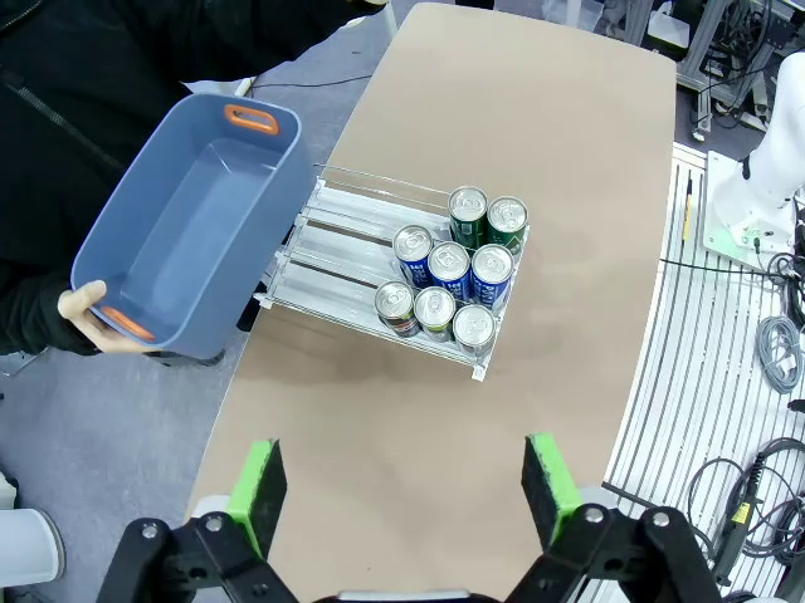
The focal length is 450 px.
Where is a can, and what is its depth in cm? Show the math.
Location: (395, 295)
Edges: (377, 313), (413, 306)
Span in pixels = sqrt((413 - 377)^2 + (313 - 306)^2) = 37 px
Physical span ≈ 4.6 cm
Distance from the camera = focal length * physical span / span in pixels = 450 * 4.6 / 37 = 55.9 cm
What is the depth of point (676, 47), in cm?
150.1
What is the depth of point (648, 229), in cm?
66.3
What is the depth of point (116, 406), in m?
1.694
